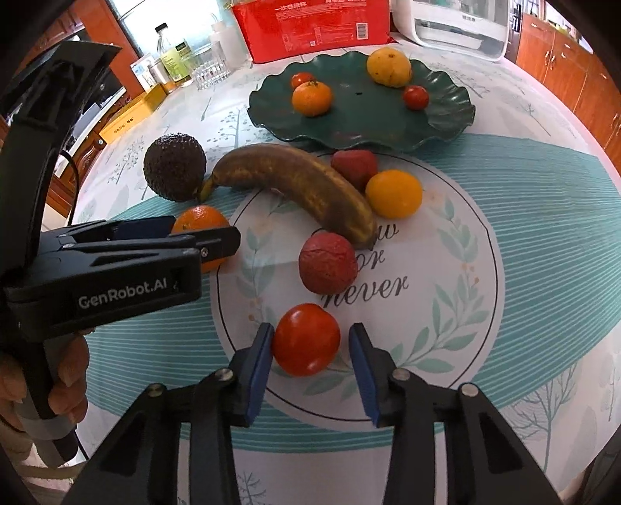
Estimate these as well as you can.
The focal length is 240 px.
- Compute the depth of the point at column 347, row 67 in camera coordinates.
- 0.237 metres
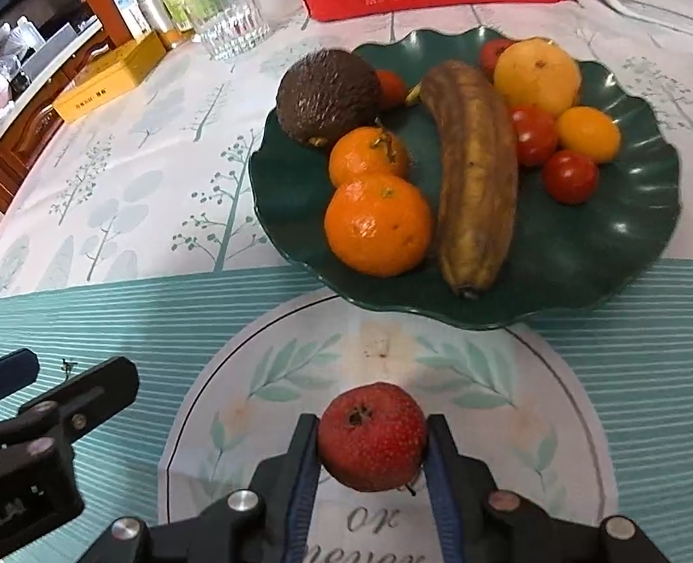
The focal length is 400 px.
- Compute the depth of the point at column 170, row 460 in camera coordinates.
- 0.168 metres
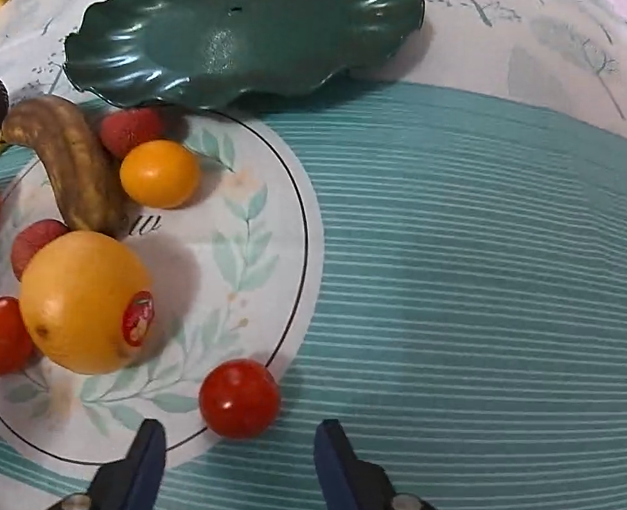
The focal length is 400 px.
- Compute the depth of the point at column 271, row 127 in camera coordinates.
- 0.195 metres
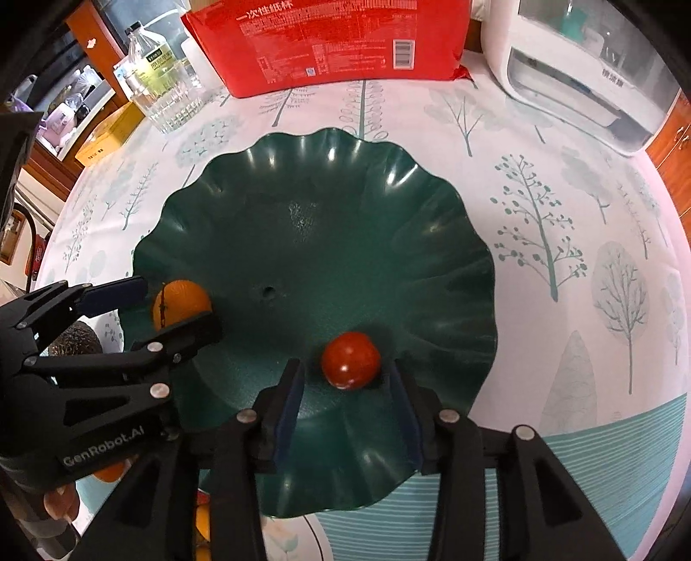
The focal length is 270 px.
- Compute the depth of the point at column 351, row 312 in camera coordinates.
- 0.143 metres
